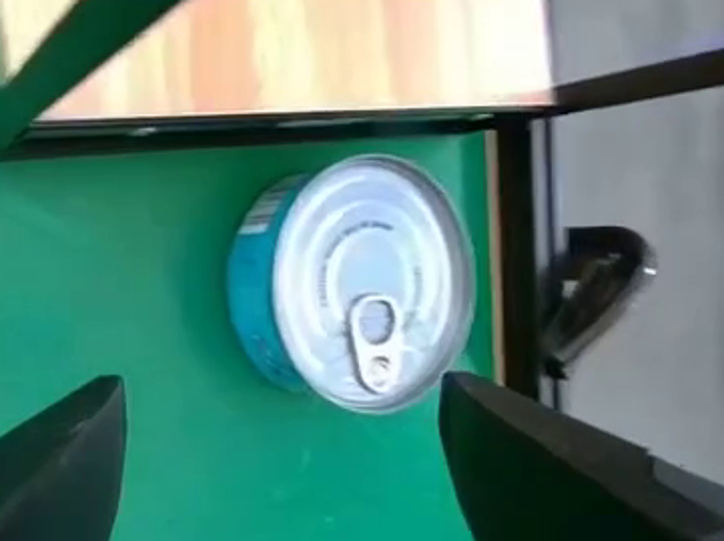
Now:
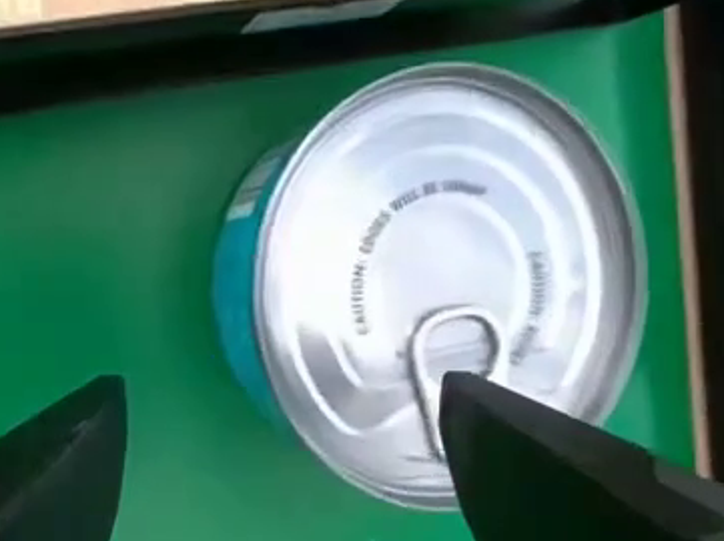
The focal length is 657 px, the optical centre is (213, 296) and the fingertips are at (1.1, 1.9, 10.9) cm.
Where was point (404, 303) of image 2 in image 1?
[346, 290]
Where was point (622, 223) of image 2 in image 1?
[463, 255]
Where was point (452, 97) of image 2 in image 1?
[376, 172]
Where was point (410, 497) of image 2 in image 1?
[349, 405]
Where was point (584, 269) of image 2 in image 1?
[442, 279]
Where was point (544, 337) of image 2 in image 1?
[420, 317]
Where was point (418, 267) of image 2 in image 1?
[355, 269]
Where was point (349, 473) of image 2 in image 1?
[317, 389]
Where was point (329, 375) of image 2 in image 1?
[306, 330]
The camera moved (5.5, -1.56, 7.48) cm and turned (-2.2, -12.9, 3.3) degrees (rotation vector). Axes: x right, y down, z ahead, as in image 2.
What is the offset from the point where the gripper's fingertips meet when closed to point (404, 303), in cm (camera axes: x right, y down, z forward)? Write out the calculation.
Same point in image 1: (346, 290)
Lens distortion: small
Corrected for the turn = (346, 290) rotated by (2.2, 12.9, -3.3) degrees = (509, 251)
Shift in x = 509 − 404 = 105 px
Pixels from centre = 509 − 213 = 296 px
Depth = (focal length × move right − pixels from centre × move ahead) ÷ shift = (657 × 5.5 − 296 × 7.48) ÷ 105 = (3613.5 − 2214.08) ÷ 105 = 1399.42 ÷ 105 = 13.3 cm
Right of the camera = (x − centre x) × depth ÷ focal length = (404 − 213) × 13.3 ÷ 657 = 3.9 cm
Down from the camera = (y − centre y) × depth ÷ focal length = (303 − 296) × 13.3 ÷ 657 = 0.1 cm
Offset = (right, down, depth) − fingertips = (3.9, 0.1, 13.3) − (1.1, 1.9, 10.9) = (2.8, -1.8, 2.4) cm
Between the fingers? no
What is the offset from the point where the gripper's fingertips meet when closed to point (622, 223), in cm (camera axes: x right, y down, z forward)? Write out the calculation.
Same point in image 1: (463, 255)
Lens distortion: small
Corrected for the turn = (463, 255) rotated by (2.2, 12.9, -3.3) degrees = (649, 202)
Shift in x = 649 − 622 = 27 px
Pixels from centre = 649 − 213 = 436 px
Depth = (focal length × move right − pixels from centre × move ahead) ÷ shift = (657 × 5.5 − 436 × 7.48) ÷ 27 = (3613.5 − 3261.28) ÷ 27 = 352.22 ÷ 27 = 13.0 cm
Right of the camera = (x − centre x) × depth ÷ focal length = (622 − 213) × 13.0 ÷ 657 = 8.1 cm
Down from the camera = (y − centre y) × depth ÷ focal length = (223 − 296) × 13.0 ÷ 657 = -1.4 cm
Offset = (right, down, depth) − fingertips = (8.1, -1.4, 13.0) − (1.1, 1.9, 10.9) = (7.0, -3.3, 2.1) cm
Between the fingers? no
